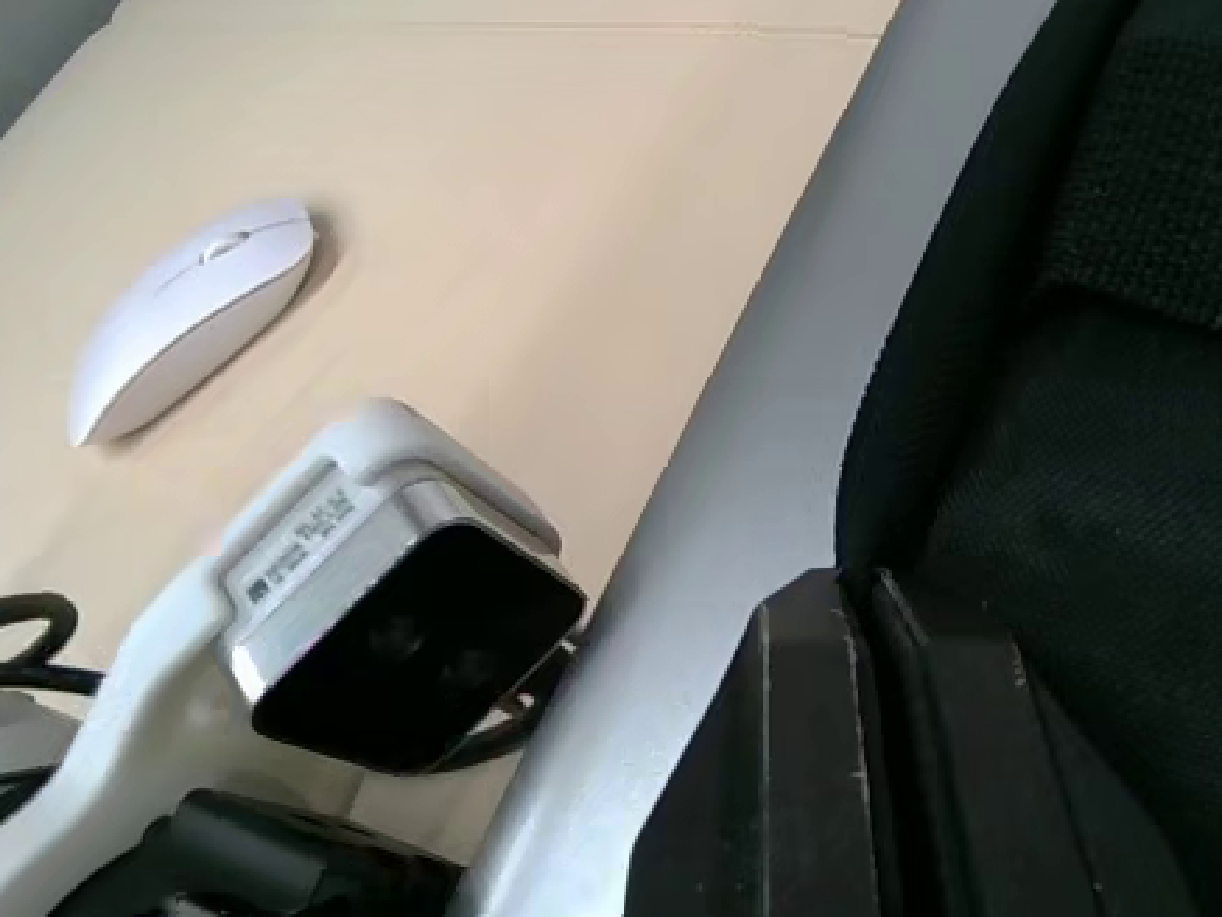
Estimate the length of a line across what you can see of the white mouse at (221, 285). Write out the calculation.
Physical size ≈ 10.3 cm
Edge pixels: (70, 422), (304, 210)
Size in pixels = √((304 - 70)² + (422 - 210)²) = 316 px
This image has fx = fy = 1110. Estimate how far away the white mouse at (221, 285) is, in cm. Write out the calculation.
Distance from the camera = focal length · physical size / size in pixels = 1110 · 10.3 / 316 = 36.2 cm
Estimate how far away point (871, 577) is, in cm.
10.0
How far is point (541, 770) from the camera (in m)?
0.145
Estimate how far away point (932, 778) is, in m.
0.068
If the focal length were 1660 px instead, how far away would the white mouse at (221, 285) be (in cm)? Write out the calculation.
Distance from the camera = focal length · physical size / size in pixels = 1660 · 10.3 / 316 = 54.1 cm
